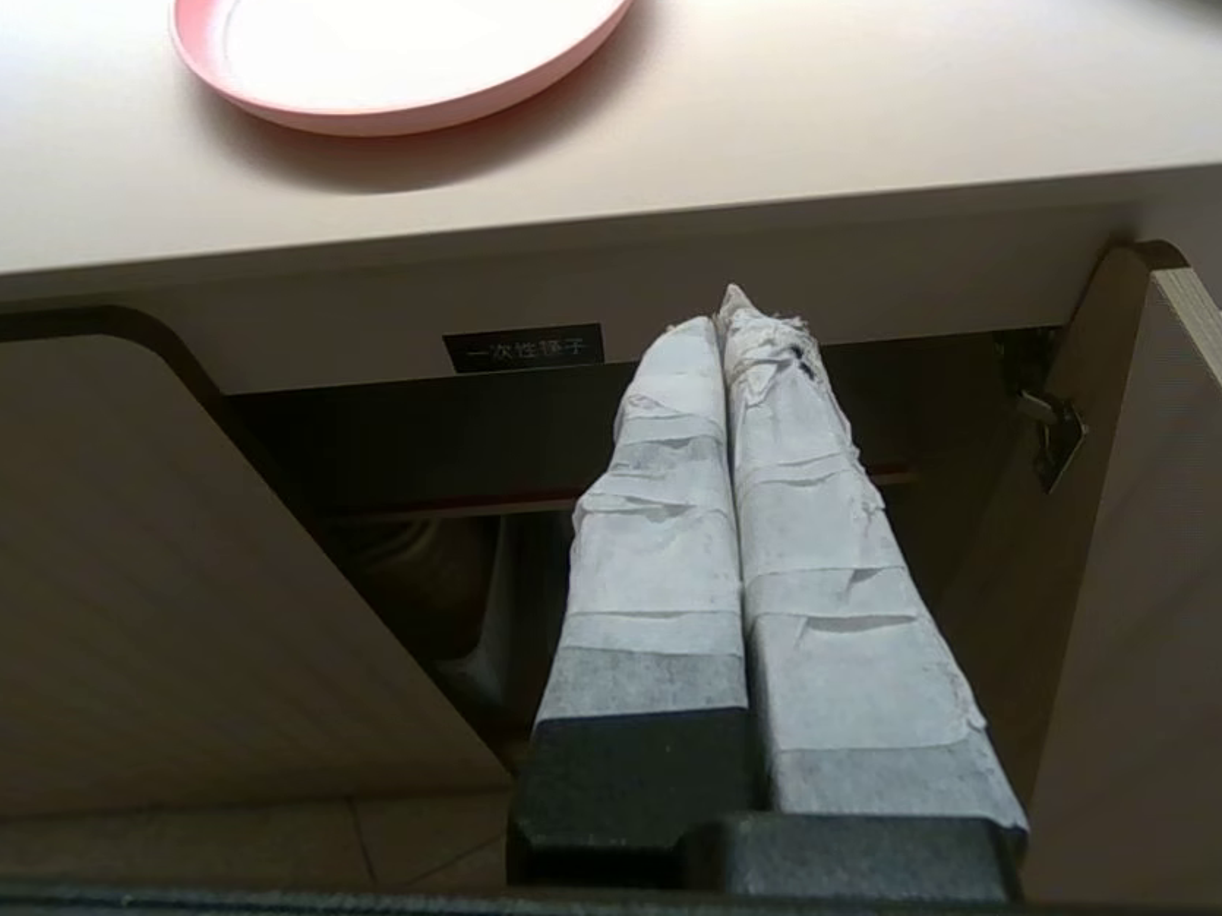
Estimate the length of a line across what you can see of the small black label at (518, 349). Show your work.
Real size ≈ 6.6 cm
Edges: (449, 355), (602, 343)
Apparent size = √((602 - 449)² + (355 - 343)²) = 153 px
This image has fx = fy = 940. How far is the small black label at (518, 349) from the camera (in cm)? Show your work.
Depth = focal length × real size / apparent size = 940 × 6.6 / 153 = 40.5 cm
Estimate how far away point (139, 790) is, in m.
1.015
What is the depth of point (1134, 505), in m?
0.392
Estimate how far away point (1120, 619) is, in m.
0.425
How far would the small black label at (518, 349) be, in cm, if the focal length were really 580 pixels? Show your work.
Depth = focal length × real size / apparent size = 580 × 6.6 / 153 = 25.0 cm
